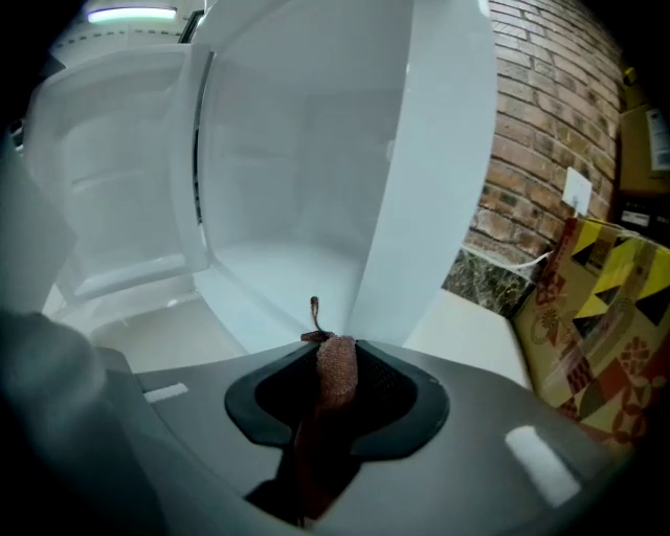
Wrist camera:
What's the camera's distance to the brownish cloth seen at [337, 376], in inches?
3.3 in or so.
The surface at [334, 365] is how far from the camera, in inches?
Close to 3.4 in.
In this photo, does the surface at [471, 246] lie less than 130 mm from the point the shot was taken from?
Nope
